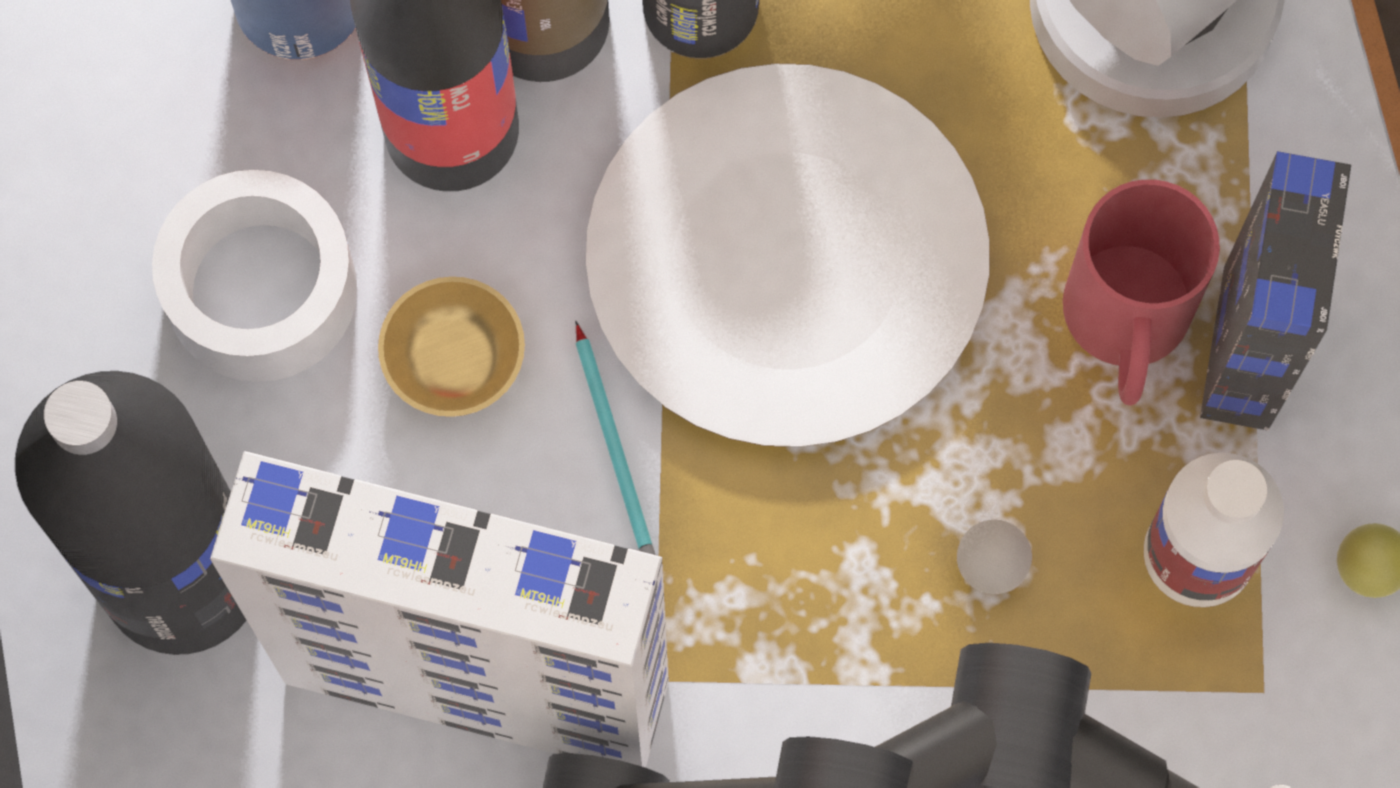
Q1. So how far away from us is the surface at (690,443) in this picture, in meters?
A1. About 1.82 meters.

Q2. Camera distance of the bottle at (131,507), in meters?
A2. About 1.55 meters.

Q3. Can you see whether the box at (447,611) or the ball at (1370,560) is farther from the camera?
A3. The ball.

